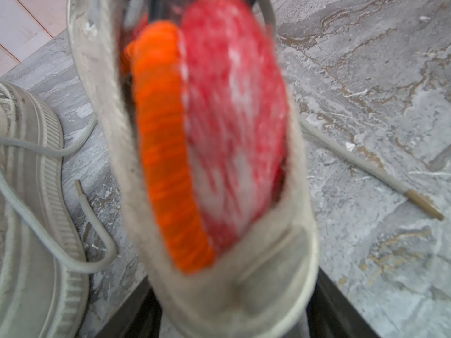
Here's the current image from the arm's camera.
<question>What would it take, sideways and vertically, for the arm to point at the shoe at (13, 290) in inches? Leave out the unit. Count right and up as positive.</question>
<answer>[-4.0, -0.4]</answer>
